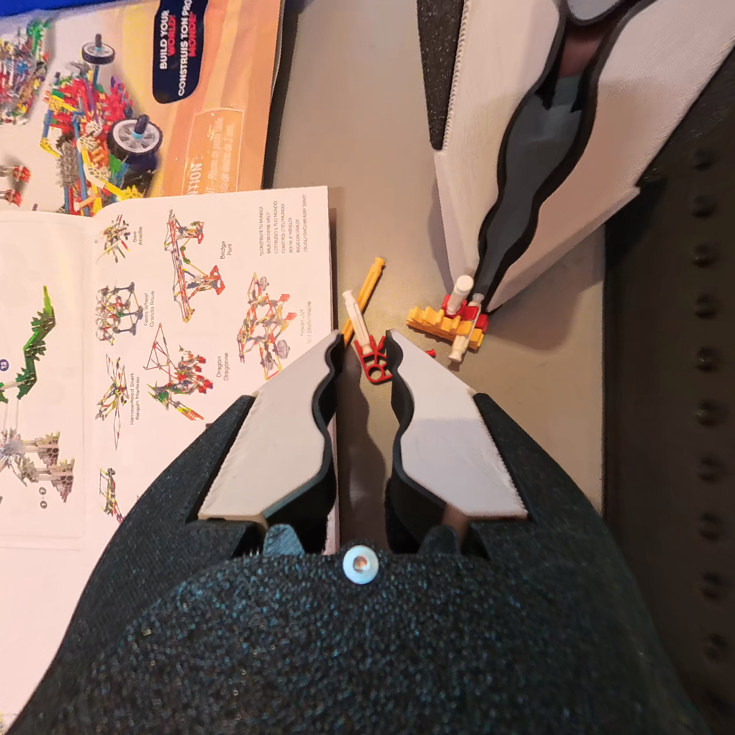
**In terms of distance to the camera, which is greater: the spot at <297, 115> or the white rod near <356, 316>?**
spot at <297, 115>

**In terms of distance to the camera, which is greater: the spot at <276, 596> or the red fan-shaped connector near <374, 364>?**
red fan-shaped connector near <374, 364>

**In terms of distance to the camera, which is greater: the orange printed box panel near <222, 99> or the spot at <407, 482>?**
orange printed box panel near <222, 99>

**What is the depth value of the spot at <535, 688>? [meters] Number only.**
0.039

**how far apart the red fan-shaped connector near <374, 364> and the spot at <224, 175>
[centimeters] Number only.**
12.8

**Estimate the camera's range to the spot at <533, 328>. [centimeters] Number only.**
15.2

